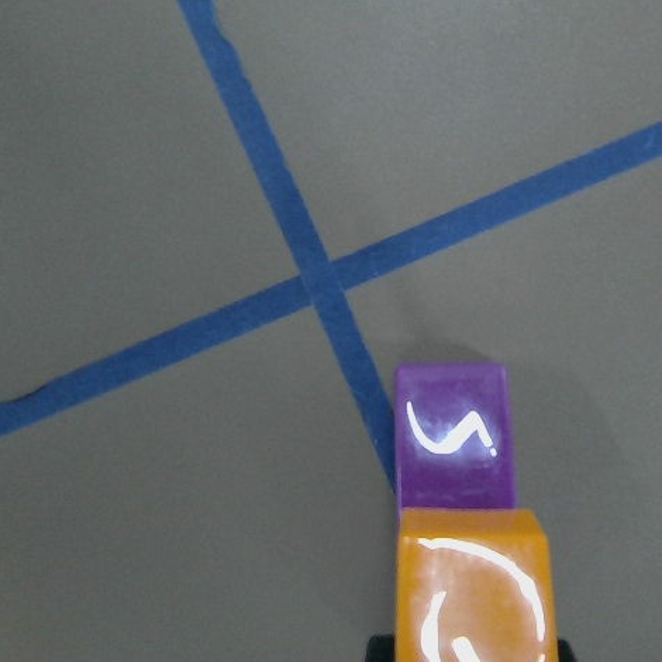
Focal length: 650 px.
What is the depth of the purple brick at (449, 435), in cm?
18.2
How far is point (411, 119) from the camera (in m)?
0.20
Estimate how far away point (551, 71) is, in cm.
20.1
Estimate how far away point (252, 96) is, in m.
0.20
